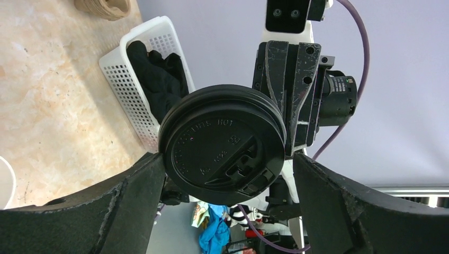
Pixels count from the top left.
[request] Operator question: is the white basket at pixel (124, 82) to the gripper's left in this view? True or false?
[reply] true
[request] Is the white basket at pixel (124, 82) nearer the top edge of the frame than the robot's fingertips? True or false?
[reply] True.
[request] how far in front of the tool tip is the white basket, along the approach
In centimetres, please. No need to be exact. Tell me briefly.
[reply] About 32 cm, forward only.
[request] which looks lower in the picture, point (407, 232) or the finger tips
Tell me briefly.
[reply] Point (407, 232) is lower in the picture.
